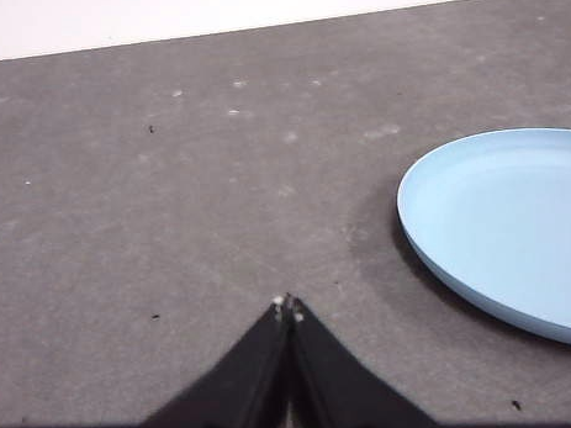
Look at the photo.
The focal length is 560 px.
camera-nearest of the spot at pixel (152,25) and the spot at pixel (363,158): The spot at pixel (363,158).
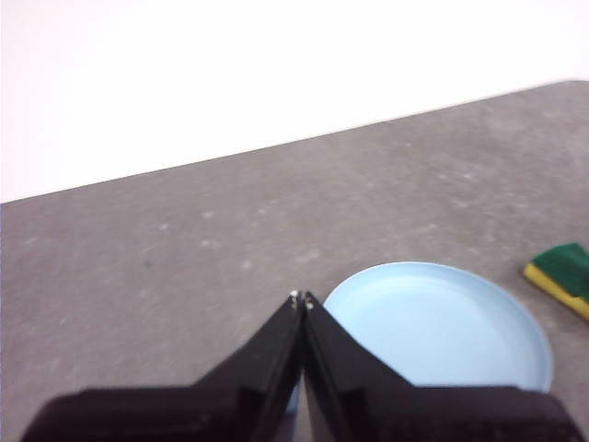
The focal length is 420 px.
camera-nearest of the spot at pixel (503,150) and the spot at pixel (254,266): The spot at pixel (254,266).
